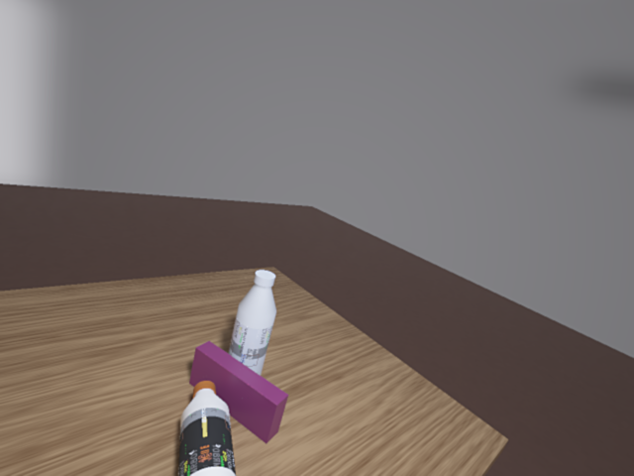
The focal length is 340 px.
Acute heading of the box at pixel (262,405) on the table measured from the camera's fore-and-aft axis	63 degrees
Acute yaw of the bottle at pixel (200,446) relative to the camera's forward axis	23 degrees
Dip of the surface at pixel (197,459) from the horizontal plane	29 degrees
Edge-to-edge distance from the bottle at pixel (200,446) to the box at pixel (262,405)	0.5cm
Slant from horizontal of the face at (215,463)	7 degrees
